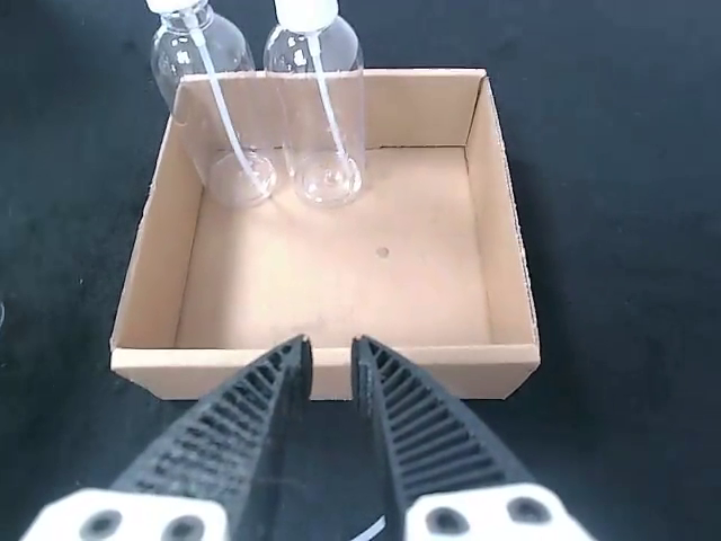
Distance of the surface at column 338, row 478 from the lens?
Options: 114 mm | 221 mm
221 mm
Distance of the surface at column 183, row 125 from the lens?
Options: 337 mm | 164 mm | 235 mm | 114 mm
235 mm
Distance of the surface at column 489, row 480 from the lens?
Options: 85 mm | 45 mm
85 mm
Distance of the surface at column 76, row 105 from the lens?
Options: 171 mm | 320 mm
320 mm
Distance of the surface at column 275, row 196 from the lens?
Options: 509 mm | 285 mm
285 mm
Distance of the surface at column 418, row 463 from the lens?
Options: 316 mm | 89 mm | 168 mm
89 mm
